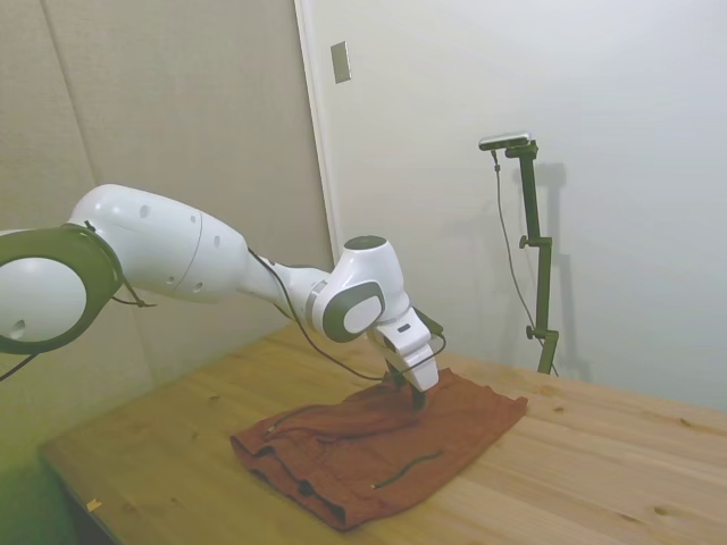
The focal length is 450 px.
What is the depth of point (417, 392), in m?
0.80
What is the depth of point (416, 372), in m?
0.71
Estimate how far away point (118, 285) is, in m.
0.42
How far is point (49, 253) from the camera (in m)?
0.36
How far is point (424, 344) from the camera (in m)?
0.72
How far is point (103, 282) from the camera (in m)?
0.40
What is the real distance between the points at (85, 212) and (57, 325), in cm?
12.9
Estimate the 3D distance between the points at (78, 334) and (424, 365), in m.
0.48
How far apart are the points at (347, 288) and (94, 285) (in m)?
0.34
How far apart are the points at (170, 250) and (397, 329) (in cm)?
38.0
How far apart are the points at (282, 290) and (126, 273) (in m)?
0.28
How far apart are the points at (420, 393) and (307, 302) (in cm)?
28.6
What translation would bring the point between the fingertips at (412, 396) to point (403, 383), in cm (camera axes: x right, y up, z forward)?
-1.6, 2.2, 1.9
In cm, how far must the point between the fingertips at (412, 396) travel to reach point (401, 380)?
3.7
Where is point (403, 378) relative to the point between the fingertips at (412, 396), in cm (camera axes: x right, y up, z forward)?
-1.6, 3.2, 1.5
